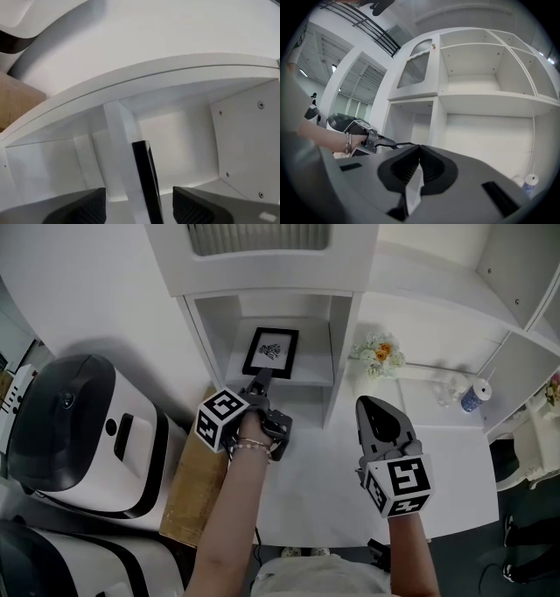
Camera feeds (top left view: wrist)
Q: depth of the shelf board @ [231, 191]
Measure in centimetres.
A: 18.5
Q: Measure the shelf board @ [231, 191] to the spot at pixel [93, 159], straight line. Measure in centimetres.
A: 44.1
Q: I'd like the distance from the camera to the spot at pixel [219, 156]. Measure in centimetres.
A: 27.0
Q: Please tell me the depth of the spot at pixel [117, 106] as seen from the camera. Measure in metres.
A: 0.099
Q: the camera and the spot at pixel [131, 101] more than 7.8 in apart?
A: no
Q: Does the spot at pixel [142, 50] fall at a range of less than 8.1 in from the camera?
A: no
